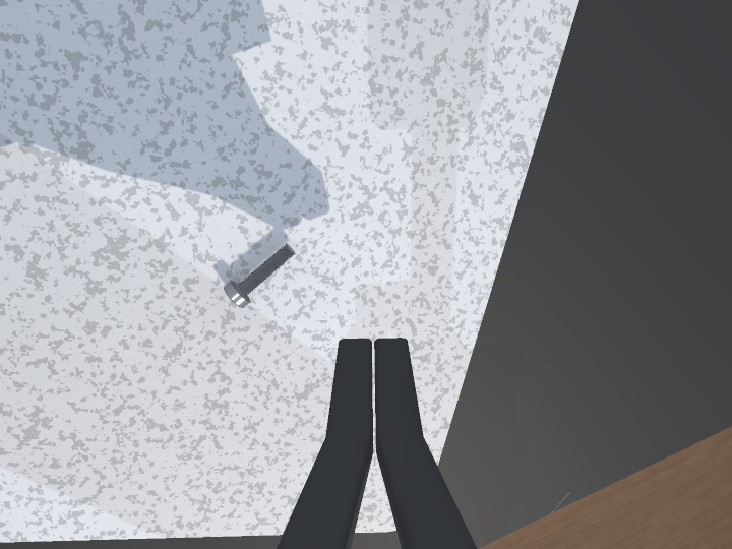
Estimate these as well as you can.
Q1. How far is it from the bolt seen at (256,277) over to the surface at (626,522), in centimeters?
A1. 193.0 centimeters

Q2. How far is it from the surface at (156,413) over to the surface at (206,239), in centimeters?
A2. 6.4 centimeters

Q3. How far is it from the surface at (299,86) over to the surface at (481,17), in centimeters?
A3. 6.3 centimeters

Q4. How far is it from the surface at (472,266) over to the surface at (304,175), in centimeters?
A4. 7.2 centimeters

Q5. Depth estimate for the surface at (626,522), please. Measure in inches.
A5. 65.5 inches

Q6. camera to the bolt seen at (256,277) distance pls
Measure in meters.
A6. 0.162 meters

